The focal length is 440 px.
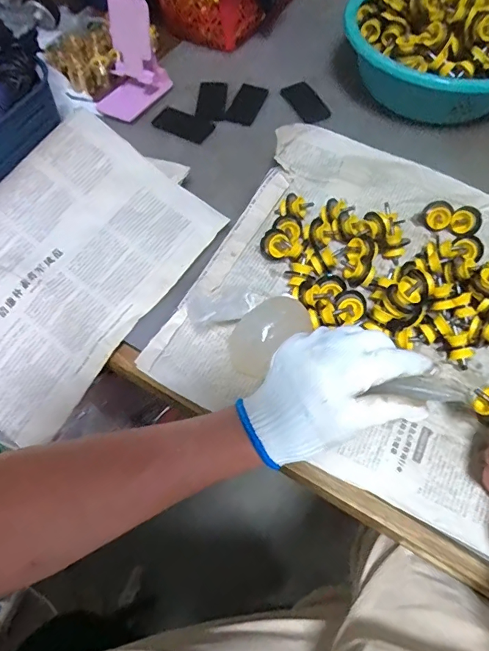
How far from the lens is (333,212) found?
1.648ft

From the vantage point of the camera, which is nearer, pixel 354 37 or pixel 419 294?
pixel 419 294

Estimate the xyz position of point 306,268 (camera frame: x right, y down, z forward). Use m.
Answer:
(0.066, -0.060, 0.468)

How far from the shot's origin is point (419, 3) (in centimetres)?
54.1

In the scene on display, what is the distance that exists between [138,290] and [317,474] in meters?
0.258

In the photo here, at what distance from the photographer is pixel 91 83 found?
65.0 centimetres

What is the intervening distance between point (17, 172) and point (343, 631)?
1.840ft

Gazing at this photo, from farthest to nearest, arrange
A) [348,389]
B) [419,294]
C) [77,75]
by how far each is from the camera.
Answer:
[77,75] → [419,294] → [348,389]

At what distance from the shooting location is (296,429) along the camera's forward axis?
13.46 inches

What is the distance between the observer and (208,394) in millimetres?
429

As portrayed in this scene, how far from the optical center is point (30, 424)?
0.461m

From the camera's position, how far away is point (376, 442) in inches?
15.64

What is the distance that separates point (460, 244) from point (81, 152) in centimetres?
43.4

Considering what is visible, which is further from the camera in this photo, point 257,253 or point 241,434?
point 257,253

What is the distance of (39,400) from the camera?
1.527 ft

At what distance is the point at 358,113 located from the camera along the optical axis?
2.116 feet

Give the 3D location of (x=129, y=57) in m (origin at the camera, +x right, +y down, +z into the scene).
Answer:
(-0.163, -0.380, 0.627)

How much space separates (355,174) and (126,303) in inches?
12.47

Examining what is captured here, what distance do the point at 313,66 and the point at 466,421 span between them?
22.52 inches

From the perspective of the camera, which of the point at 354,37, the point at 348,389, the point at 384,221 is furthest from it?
the point at 354,37

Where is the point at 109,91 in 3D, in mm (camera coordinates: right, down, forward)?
(-201, -349, 661)

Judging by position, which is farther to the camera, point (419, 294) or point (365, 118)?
point (365, 118)

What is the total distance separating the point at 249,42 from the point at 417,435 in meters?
0.657
